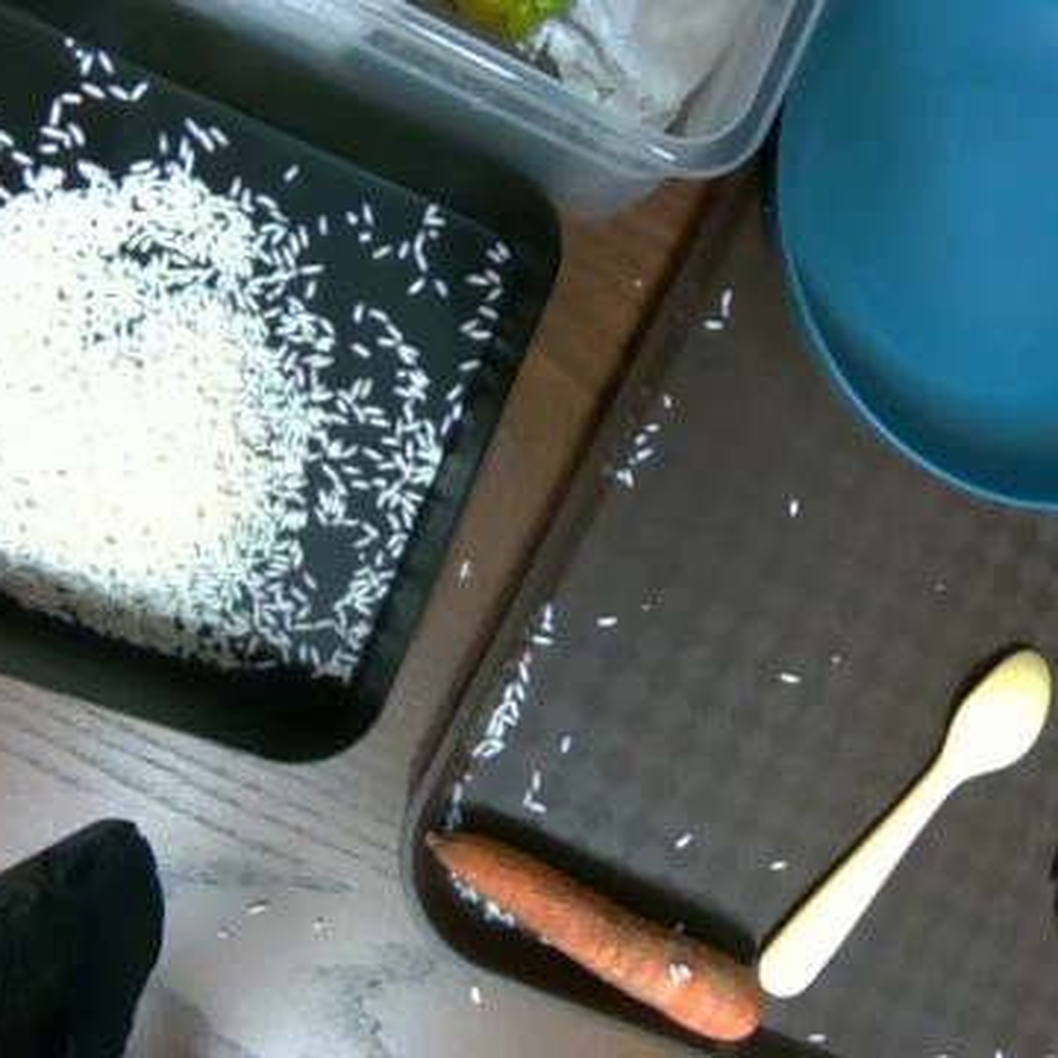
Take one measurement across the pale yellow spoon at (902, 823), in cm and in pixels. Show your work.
True span ≈ 16.0 cm
Edges: (758, 978), (1047, 669)
Span in pixels = √((1047 − 758)² + (978 − 669)²) = 423 px
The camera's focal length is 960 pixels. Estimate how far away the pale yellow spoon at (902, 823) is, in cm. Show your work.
Distance from the camera = focal length × true span / span in pixels = 960 × 16.0 / 423 = 36.3 cm
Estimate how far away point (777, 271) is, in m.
0.338
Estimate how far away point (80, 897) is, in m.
0.082
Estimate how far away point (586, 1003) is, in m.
0.331
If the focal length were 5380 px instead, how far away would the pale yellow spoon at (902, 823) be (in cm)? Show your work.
Distance from the camera = focal length × true span / span in pixels = 5380 × 16.0 / 423 = 203.5 cm
